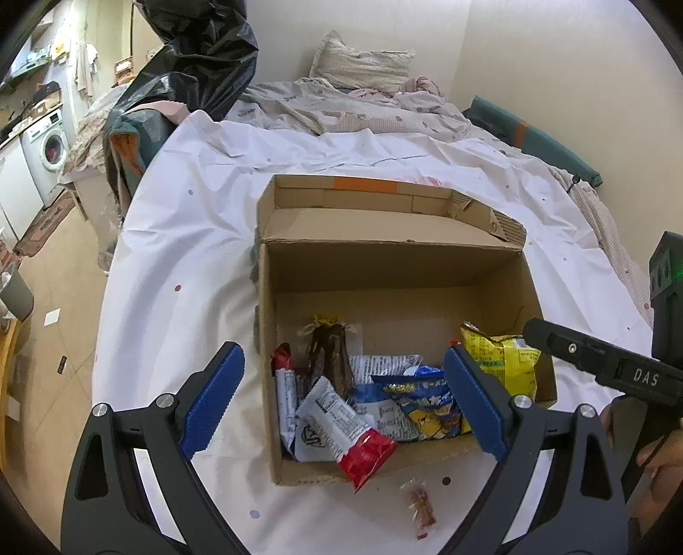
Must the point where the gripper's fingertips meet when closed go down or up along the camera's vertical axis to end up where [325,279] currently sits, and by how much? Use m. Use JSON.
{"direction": "up", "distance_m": 0.029}

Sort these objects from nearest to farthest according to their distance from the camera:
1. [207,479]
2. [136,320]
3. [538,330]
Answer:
[538,330] → [207,479] → [136,320]

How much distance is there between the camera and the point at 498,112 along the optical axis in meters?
1.044

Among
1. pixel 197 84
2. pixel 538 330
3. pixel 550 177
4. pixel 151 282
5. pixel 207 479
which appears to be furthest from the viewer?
pixel 550 177

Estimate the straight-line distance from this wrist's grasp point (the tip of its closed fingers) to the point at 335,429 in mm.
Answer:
86

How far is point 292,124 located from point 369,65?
0.821 m

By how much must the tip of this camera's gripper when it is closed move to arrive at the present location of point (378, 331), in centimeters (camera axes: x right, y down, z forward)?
(4.0, 2.9, 15.7)

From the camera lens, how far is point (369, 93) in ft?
4.000

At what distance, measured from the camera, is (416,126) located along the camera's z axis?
2.582 feet

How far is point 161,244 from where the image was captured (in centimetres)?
29.9

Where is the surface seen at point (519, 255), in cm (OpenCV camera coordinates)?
(20.6, -2.1, 25.7)

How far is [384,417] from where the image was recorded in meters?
0.206

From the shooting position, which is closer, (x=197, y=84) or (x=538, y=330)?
(x=538, y=330)

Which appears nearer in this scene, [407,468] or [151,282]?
[407,468]

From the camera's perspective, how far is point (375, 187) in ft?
1.234

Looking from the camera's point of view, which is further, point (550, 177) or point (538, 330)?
point (550, 177)

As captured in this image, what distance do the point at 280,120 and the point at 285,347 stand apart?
2.567 feet

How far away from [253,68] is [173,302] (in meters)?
0.667

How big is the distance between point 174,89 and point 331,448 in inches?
25.80

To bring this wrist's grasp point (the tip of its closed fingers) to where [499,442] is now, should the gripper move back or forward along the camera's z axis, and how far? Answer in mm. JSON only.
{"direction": "back", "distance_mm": 75}

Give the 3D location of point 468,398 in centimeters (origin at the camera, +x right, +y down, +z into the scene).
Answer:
(4.7, 4.7, 8.2)

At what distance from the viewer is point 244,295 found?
1.041ft

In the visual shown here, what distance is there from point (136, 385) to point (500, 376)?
37.4cm

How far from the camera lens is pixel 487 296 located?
12.44 inches

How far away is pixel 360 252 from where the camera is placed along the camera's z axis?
229mm

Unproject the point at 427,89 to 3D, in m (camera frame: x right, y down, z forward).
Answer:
(0.478, -1.034, 1.158)

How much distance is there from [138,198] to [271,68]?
128.1cm
